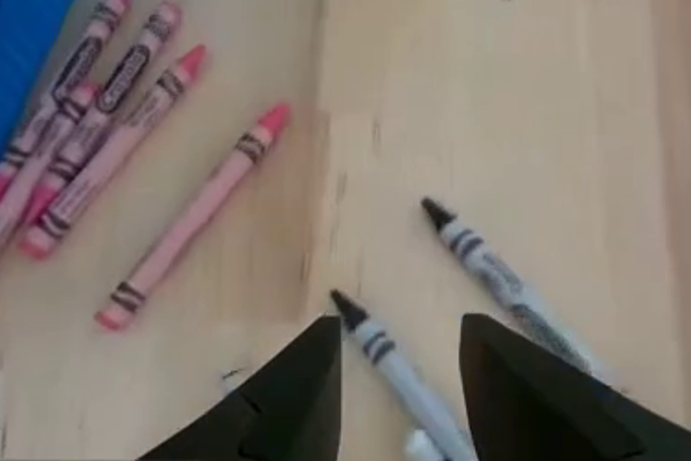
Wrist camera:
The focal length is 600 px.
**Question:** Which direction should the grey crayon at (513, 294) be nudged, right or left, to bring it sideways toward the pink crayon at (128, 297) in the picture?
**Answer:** left

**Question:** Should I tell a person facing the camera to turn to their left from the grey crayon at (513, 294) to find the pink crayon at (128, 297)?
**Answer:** no

